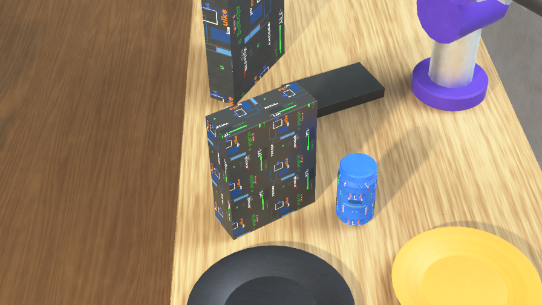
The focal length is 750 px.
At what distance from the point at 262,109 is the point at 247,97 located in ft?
1.233

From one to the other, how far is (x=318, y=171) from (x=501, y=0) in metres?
0.408

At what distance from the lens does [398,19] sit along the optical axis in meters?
1.668

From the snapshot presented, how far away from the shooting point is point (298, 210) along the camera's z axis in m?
1.237

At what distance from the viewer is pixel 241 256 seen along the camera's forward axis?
1.149 m

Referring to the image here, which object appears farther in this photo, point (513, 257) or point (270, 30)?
point (270, 30)

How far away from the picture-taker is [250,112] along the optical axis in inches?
42.96

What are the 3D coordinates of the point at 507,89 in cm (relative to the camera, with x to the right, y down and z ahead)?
(66.6, -17.6, 212.2)

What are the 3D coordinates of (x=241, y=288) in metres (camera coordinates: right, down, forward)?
(-0.044, 0.201, 1.115)

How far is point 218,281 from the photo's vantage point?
111.7cm

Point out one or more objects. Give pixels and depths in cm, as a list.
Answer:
- box (263, 158): 111.7 cm
- jar (356, 189): 114.8 cm

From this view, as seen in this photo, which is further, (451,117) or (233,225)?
(451,117)

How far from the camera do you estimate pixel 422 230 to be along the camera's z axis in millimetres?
1198

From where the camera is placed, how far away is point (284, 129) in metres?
1.105

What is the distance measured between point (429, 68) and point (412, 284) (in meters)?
0.494

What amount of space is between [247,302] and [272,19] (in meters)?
0.611

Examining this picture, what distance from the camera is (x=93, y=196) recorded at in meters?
2.496

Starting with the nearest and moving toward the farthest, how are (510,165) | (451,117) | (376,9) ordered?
1. (510,165)
2. (451,117)
3. (376,9)
